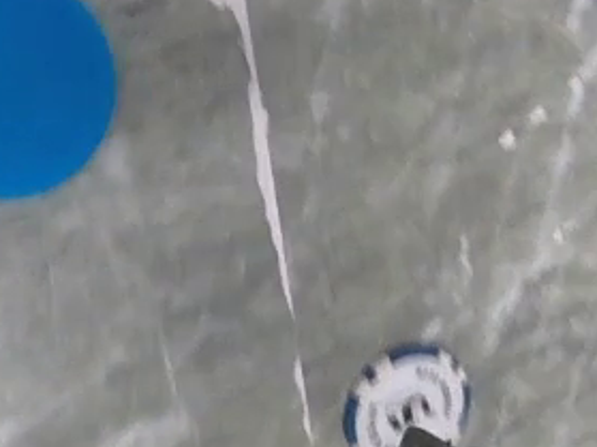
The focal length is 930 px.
depth check: the blue disc at (1, 80) vs point (257, 336), which is farther
Of the blue disc at (1, 80) and point (257, 336), the one with the larger depth is point (257, 336).
I need the actual distance from the blue disc at (1, 80) to point (373, 317), not the on-screen one.
The 3D distance between the blue disc at (1, 80) and point (373, 317) comes to 12.0cm.
Say the depth of point (332, 373).
From the lens, point (332, 373) is about 26.0cm away.
What distance separates point (589, 13) from the camera?
The estimated depth of point (589, 13) from the camera is 26.6cm.
how far away is point (589, 13) from point (322, 122)
The straight-line distance between point (322, 122) and point (589, 13) is 8.0cm.
What distance is point (251, 204) from the camera at?
The picture puts point (251, 204) at a depth of 23.8cm.
Looking at this photo, what's the depth of point (322, 122)?
Seen from the camera, point (322, 122) lies at a depth of 24.1cm.
